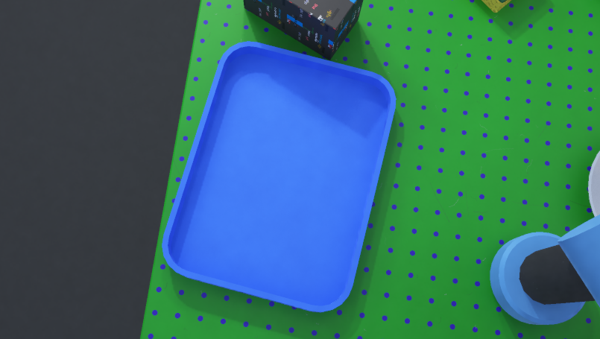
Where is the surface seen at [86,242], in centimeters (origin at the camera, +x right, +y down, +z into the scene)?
(-48.5, 16.6, 141.2)

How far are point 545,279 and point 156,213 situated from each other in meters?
1.027

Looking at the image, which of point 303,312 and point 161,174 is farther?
point 161,174

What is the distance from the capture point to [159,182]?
1.452 m

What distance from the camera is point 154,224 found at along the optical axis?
142.7cm

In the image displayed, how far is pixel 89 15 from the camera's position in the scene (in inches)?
60.96

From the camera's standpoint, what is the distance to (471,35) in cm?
72.9

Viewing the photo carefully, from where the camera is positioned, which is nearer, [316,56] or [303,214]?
[303,214]

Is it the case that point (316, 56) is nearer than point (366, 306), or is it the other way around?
point (366, 306)

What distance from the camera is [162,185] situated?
57.10 inches

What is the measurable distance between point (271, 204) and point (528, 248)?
0.269 meters

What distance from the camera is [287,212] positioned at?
0.668 metres

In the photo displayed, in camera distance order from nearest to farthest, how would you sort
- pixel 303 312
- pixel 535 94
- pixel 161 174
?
pixel 303 312 → pixel 535 94 → pixel 161 174

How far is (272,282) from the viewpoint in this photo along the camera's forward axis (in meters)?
0.650

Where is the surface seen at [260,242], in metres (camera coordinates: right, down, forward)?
(-0.042, 0.077, 0.659)

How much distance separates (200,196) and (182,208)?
0.074 feet

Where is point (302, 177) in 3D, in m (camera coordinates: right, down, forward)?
(0.003, 0.009, 0.678)

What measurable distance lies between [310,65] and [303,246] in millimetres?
204

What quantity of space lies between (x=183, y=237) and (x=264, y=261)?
8.9 centimetres

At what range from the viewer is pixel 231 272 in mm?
651

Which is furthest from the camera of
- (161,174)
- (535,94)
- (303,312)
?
(161,174)

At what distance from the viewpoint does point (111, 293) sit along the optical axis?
54.60 inches

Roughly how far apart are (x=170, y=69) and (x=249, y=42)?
873 mm
